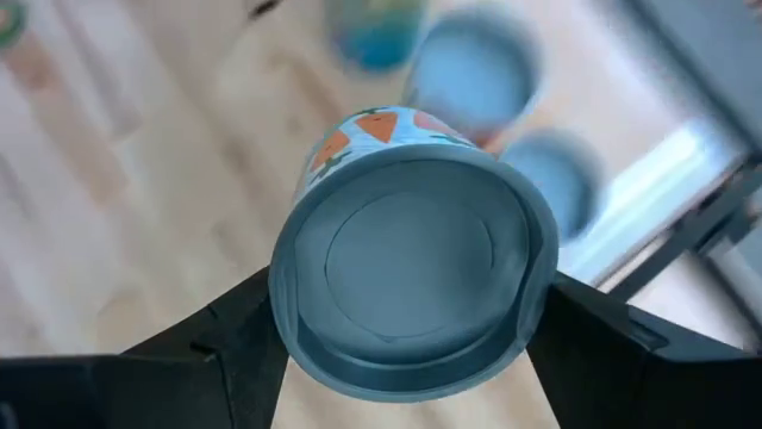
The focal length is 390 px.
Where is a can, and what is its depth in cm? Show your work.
Position in the image: (410, 280)
Edge pixels: (288, 216), (542, 314)
Apparent size = sqrt((542 - 288)**2 + (314 - 216)**2) = 272 px
Actual size ~ 6.1 cm
Depth = focal length * actual size / apparent size = 390 * 6.1 / 272 = 8.7 cm
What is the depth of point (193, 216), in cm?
39.7
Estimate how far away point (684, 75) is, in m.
0.377
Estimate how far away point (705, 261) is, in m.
0.415
